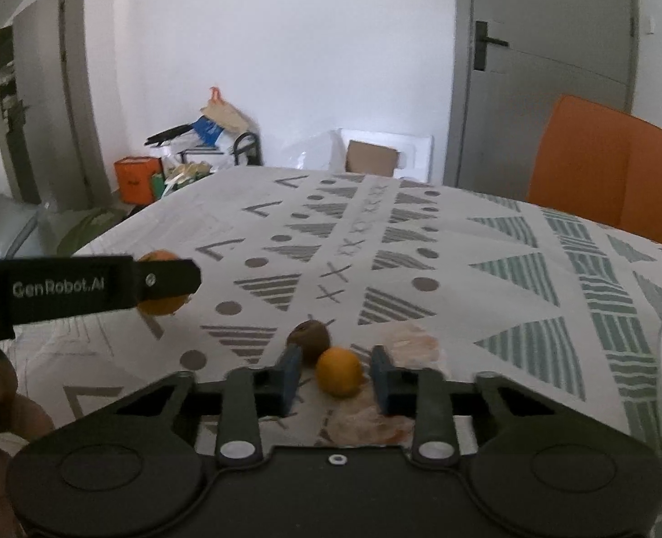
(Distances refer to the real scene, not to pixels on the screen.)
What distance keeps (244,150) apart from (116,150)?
130.6 centimetres

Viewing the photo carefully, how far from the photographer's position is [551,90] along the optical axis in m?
1.104

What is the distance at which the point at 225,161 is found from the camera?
5.498 ft

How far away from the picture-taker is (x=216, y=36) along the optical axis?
1502mm

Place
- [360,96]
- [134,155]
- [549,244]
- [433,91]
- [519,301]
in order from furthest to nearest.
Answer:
1. [134,155]
2. [360,96]
3. [433,91]
4. [549,244]
5. [519,301]

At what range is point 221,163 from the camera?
169.2 cm

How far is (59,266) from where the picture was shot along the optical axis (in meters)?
0.079

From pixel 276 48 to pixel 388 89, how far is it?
62.5cm

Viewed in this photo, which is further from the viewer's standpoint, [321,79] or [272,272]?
[321,79]

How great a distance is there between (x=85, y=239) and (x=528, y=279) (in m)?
2.482

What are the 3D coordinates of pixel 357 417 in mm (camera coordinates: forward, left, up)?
(144, -12, -68)

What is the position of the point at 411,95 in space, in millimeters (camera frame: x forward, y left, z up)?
(1386, -368, 801)

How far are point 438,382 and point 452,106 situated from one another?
1.551 m

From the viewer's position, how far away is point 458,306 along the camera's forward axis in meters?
0.216

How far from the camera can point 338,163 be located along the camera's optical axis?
156.0 centimetres

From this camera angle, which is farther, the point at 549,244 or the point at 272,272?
the point at 549,244

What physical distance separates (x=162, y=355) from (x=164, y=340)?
0.043ft

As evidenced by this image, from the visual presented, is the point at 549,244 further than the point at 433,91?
No

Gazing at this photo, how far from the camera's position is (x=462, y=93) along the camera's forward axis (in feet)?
4.205

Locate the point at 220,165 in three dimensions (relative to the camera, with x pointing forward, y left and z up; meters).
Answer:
(1.701, 0.596, 0.560)

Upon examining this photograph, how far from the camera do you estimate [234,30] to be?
145.5 cm

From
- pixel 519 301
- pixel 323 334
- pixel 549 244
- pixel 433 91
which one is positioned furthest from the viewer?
pixel 433 91

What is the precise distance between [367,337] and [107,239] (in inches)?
11.74
